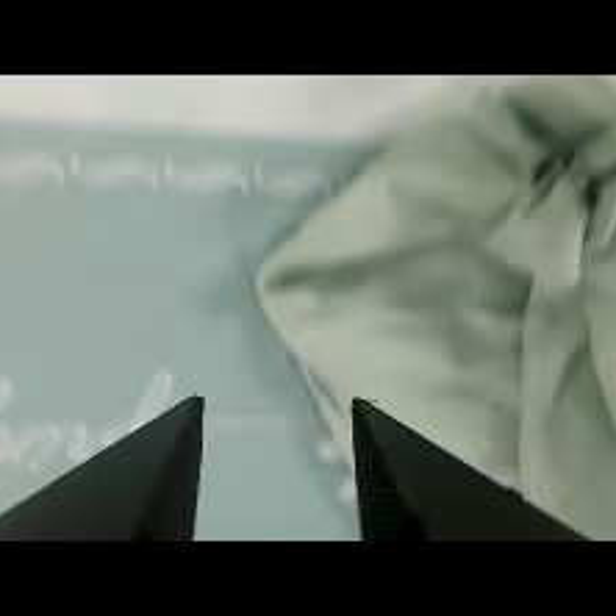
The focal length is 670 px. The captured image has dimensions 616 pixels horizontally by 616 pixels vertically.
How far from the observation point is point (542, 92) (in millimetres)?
285

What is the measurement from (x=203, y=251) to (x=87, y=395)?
0.253 ft

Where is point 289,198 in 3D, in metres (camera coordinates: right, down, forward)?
(-0.007, -0.045, 0.273)

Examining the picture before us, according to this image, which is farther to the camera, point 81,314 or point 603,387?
point 603,387

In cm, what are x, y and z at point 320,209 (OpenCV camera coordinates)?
(0.5, -4.1, 27.7)

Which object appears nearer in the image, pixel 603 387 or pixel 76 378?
pixel 76 378

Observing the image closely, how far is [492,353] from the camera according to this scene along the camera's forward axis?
311mm

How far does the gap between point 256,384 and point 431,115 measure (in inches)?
5.31

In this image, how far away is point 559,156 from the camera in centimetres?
29.4

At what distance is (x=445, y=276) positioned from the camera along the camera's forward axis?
295 mm

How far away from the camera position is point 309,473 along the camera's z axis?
30.6 cm

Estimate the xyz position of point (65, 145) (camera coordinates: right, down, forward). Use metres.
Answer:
(-0.091, -0.061, 0.249)

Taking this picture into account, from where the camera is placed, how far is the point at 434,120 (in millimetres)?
278

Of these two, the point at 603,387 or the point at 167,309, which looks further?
the point at 603,387

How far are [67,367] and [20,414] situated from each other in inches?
1.09

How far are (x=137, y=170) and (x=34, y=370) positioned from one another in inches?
3.56

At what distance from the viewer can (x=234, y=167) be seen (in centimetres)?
26.5

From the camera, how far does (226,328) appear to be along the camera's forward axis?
27.9 cm

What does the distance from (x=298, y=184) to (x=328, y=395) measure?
0.093m

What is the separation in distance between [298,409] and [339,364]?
0.089 ft

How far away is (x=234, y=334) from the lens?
11.06 inches
